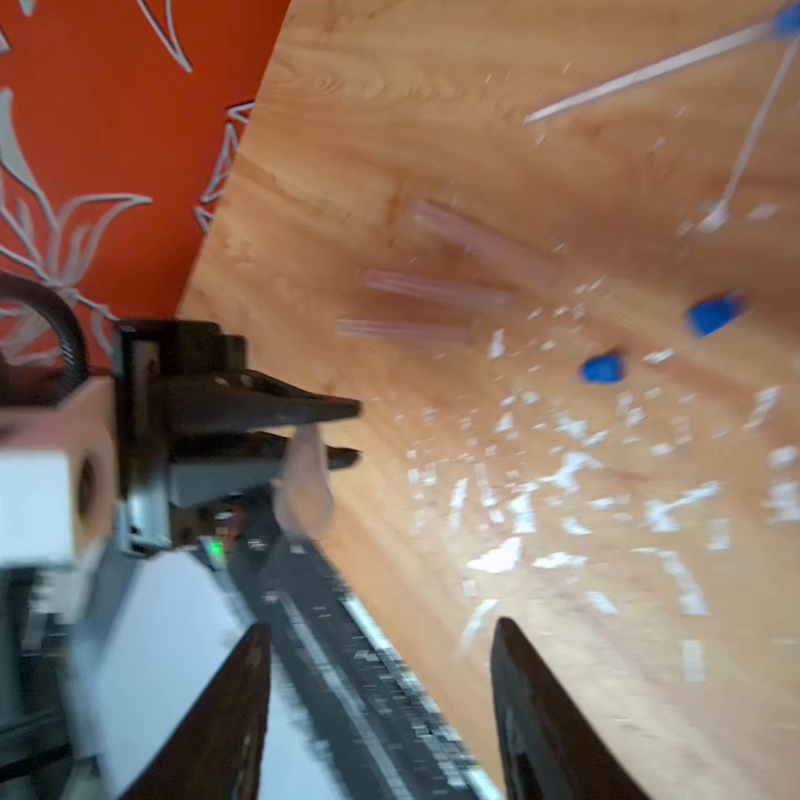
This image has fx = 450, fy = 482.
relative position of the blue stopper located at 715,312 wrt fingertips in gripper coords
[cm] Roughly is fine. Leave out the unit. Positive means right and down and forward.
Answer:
(18, -1, 17)
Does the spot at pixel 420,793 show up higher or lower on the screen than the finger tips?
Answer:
lower
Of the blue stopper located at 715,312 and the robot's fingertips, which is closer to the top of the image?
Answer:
the blue stopper located at 715,312
